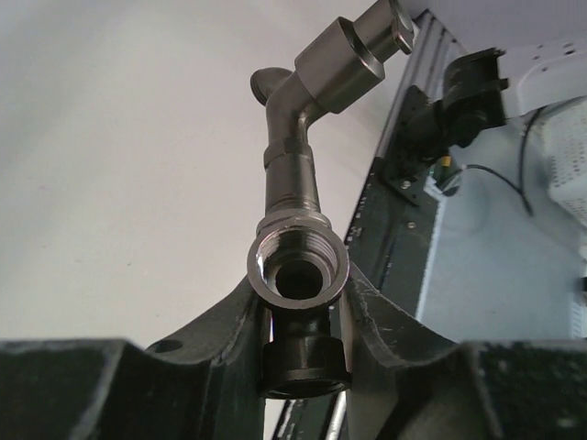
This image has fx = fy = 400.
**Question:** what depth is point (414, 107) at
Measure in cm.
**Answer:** approx. 57.5 centimeters

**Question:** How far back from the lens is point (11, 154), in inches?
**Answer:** approx. 11.8 inches

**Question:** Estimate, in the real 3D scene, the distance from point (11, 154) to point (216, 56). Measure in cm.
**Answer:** approx. 22.1 centimeters

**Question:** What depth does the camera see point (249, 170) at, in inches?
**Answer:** approx. 16.0 inches

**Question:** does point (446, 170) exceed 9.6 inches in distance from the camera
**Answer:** yes

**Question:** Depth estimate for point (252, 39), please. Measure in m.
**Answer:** approx. 0.463 meters

